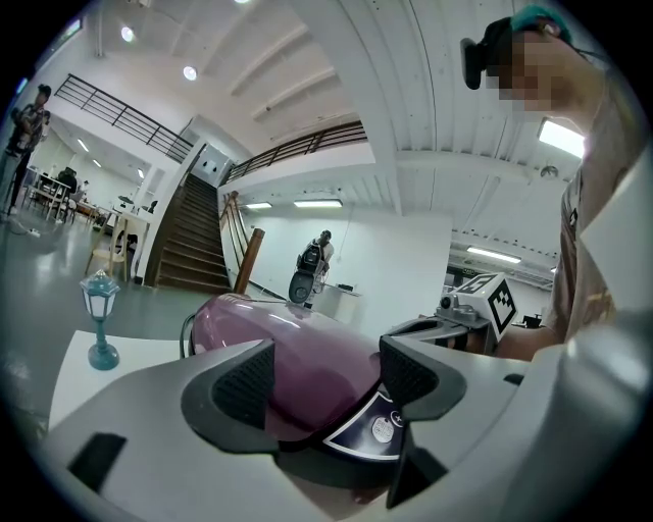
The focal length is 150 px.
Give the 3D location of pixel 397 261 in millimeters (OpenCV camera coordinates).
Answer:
(1244, -36, 2561)

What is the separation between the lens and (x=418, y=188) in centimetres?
208.4

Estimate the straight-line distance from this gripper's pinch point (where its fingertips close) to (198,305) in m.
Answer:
2.287

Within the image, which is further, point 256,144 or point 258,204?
point 256,144

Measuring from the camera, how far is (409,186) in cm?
212.6

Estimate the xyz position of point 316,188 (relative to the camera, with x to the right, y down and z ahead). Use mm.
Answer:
(-200, -1599, 3065)

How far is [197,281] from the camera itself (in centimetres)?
205.0

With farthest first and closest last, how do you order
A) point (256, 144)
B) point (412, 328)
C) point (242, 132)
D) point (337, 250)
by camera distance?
point (256, 144)
point (242, 132)
point (337, 250)
point (412, 328)

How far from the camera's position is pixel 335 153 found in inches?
81.47

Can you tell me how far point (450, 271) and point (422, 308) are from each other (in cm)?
290.5

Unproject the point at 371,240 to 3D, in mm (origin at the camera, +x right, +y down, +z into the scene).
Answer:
(873, -451, 2870)

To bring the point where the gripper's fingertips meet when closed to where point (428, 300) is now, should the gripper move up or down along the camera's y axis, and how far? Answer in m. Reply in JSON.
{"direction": "down", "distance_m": 0.538}

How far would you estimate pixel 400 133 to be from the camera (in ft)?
4.378

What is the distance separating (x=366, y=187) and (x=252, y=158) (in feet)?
12.851

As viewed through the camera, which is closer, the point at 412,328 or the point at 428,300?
the point at 412,328

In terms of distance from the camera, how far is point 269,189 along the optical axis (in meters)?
3.368

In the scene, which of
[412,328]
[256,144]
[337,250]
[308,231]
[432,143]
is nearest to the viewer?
[412,328]

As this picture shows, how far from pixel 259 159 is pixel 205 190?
209.3 cm

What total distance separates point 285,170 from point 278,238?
6.332 ft

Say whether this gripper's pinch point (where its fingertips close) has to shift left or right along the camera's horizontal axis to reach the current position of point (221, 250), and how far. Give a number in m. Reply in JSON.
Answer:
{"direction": "left", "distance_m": 2.258}

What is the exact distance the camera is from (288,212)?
13.750ft

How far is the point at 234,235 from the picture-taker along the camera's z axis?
310.6 centimetres

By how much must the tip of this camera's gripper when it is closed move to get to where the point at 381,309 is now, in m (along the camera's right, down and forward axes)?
(0.932, 0.736, 2.401)

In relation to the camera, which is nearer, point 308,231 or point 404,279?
point 404,279

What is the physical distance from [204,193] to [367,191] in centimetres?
472.1

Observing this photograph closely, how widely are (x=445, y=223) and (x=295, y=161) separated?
2.929 metres

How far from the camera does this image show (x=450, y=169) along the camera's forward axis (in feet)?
4.417
